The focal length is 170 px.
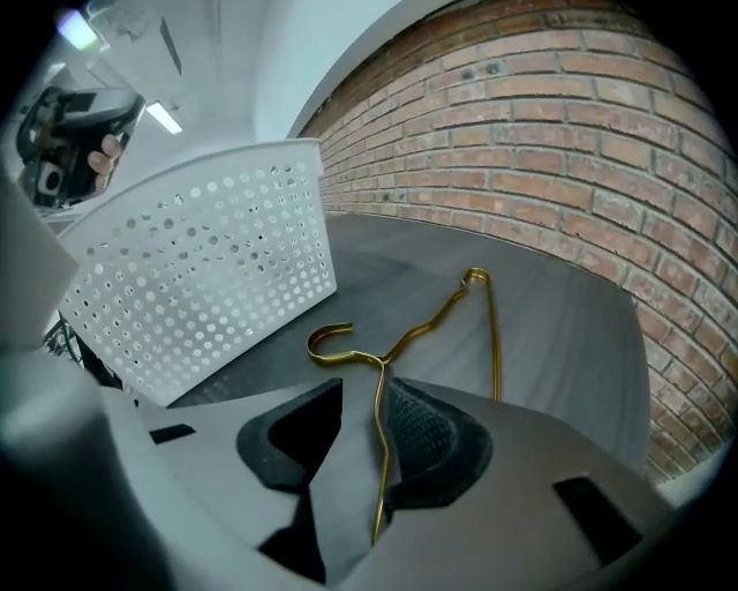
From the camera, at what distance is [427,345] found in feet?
0.58

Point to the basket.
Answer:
(197, 278)

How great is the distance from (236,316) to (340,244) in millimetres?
374

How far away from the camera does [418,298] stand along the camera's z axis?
0.24 m

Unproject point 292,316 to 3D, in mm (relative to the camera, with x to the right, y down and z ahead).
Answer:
(-104, 34, 232)

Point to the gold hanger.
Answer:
[444, 304]

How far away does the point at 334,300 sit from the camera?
26.8 centimetres

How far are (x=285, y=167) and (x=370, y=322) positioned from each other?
0.672 ft

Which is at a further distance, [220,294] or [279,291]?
[279,291]

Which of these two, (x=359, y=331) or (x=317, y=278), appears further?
(x=317, y=278)

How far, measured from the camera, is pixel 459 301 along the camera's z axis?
22.5 centimetres

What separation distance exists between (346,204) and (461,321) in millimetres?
1021

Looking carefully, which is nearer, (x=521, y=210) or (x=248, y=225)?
(x=248, y=225)

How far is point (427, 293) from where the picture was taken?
250mm

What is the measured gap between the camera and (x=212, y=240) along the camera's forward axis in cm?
13.1

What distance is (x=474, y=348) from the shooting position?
0.16 m

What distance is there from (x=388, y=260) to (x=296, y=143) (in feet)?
0.86

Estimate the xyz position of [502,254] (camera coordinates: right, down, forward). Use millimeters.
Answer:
(300, -84, 324)

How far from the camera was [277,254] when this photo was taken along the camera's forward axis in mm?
188
